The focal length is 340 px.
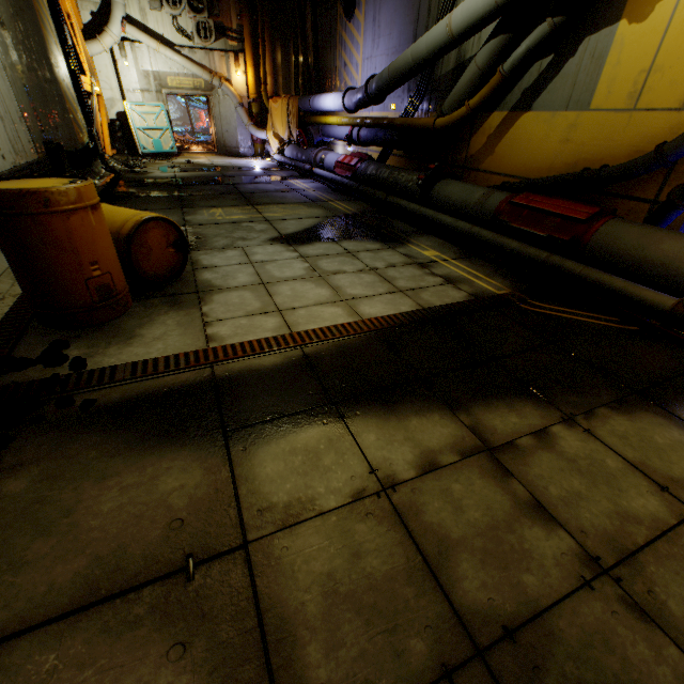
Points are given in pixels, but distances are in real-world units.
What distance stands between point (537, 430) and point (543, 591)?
1040mm

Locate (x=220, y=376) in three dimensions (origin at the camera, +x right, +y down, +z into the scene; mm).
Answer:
(-943, 270, 2658)

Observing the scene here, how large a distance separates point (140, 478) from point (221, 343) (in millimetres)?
1367

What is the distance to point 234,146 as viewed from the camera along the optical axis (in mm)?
17094

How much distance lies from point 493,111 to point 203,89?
48.9ft

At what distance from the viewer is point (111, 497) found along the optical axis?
180 cm

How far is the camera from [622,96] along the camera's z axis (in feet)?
15.8

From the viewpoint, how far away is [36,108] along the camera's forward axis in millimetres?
6465

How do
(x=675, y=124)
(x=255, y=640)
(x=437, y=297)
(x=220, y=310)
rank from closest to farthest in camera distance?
(x=255, y=640), (x=220, y=310), (x=437, y=297), (x=675, y=124)

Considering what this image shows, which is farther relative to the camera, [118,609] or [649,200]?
[649,200]

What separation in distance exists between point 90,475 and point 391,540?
5.50ft

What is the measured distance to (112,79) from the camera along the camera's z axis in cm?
1438

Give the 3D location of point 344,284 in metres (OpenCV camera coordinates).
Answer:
(0.03, -0.71, 4.23)

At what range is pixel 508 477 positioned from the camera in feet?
6.53

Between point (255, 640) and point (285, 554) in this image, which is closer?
point (255, 640)

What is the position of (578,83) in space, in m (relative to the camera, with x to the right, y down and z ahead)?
(3.66, -3.99, 5.29)

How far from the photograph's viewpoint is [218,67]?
15.3 m

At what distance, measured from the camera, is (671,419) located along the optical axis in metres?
2.44

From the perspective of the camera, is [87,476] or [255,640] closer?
[255,640]

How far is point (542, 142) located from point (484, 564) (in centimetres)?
691

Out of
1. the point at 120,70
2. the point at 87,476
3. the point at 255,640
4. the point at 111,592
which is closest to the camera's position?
the point at 255,640

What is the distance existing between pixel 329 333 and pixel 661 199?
16.5 ft

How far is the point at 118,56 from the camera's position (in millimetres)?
13797
